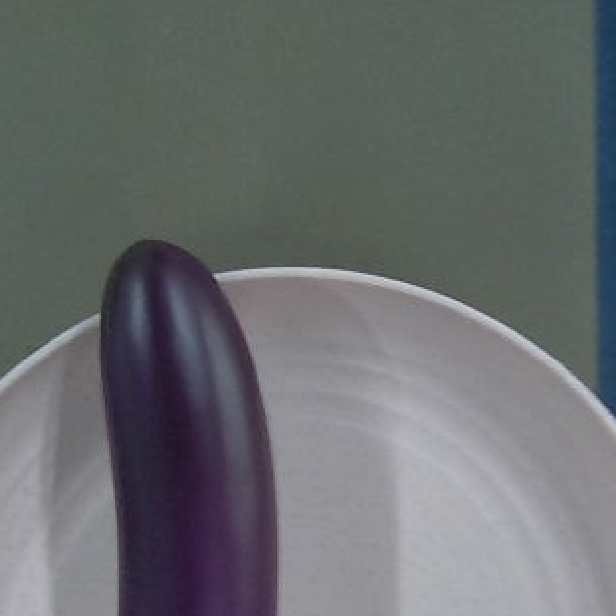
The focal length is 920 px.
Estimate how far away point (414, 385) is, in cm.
26.0
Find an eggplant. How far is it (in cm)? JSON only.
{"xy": [191, 454], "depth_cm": 23.0}
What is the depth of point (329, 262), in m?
0.273
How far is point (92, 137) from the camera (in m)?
0.276
